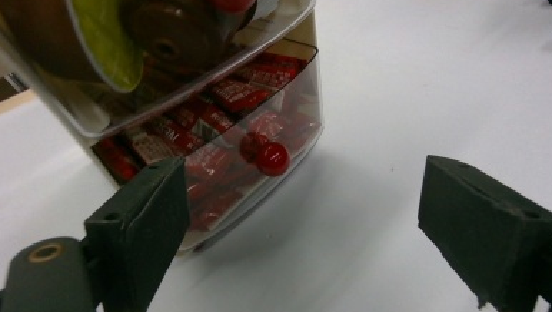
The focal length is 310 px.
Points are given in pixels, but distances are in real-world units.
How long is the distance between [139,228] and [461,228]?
0.245ft

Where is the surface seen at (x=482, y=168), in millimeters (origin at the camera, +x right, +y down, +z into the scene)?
(131, 8, 194)

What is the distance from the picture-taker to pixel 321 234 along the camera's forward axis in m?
0.183

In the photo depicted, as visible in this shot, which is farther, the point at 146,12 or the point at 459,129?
the point at 459,129

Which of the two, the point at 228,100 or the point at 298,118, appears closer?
the point at 228,100

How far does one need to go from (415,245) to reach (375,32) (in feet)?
0.824

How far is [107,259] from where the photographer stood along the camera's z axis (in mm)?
62

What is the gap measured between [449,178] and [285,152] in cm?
8.2

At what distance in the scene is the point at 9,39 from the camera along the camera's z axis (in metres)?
0.085

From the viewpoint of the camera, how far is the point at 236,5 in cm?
9.5

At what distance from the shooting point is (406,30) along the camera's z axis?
12.82 inches

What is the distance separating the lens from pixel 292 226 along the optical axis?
0.189 m

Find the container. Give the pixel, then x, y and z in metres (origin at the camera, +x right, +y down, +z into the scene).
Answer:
[192, 122], at (-0.046, -0.019, 0.172)

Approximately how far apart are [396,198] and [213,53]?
0.454 ft

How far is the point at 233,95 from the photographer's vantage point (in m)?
0.163

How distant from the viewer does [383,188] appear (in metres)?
0.197

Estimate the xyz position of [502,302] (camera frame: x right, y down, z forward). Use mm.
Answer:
(47, 31, 64)
